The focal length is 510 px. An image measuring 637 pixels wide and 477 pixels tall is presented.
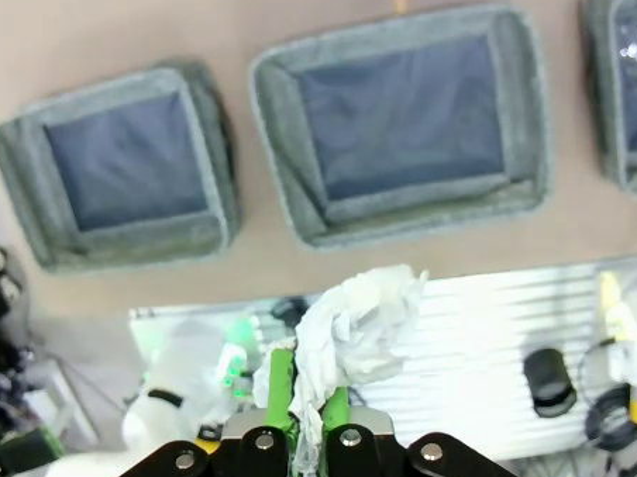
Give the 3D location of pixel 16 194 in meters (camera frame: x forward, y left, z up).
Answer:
(0.595, 0.392, 0.060)

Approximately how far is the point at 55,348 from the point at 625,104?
86.93 inches

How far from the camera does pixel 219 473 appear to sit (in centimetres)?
10.1

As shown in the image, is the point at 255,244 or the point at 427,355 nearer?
the point at 255,244

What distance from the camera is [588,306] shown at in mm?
792

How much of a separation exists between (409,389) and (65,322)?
159.3 cm

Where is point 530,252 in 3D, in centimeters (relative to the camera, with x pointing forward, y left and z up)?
(61.4, -26.6, -1.6)

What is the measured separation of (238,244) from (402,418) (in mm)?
509

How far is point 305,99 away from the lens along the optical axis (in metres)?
0.564

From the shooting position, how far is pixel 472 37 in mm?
511

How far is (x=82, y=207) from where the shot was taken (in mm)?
661

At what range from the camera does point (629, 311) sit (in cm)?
72.7

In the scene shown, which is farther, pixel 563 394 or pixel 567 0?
pixel 563 394

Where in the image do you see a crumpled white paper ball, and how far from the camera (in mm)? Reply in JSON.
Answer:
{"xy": [358, 322], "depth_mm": 133}

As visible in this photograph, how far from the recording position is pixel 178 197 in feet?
2.087

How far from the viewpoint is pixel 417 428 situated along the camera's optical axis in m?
0.943

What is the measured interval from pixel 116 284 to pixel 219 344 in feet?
0.770

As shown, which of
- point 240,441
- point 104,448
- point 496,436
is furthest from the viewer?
point 104,448
